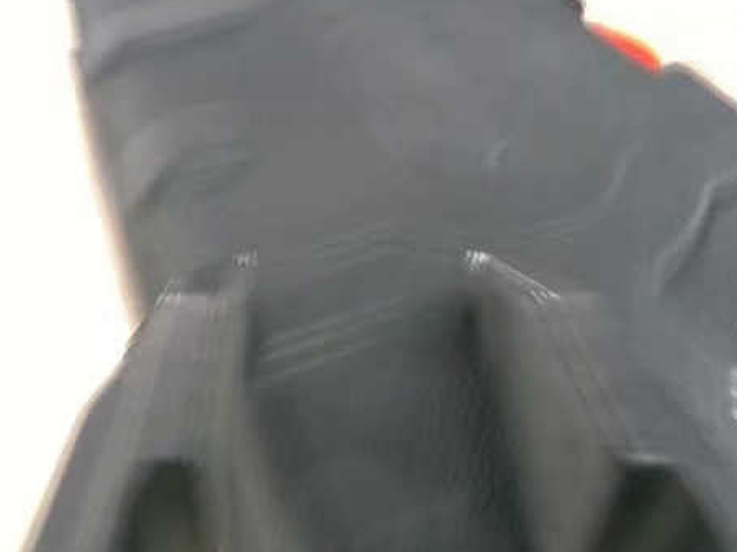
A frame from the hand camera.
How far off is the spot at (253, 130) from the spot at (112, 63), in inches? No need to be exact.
Approx. 2 inches

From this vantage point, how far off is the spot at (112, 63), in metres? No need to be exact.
Approx. 0.17 metres

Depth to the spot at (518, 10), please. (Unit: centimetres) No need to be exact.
Approx. 20 centimetres

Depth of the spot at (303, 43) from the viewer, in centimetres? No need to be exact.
Approx. 18 centimetres

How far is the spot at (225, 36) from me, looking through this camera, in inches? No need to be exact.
Approx. 7 inches

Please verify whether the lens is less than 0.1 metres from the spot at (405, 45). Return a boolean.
False

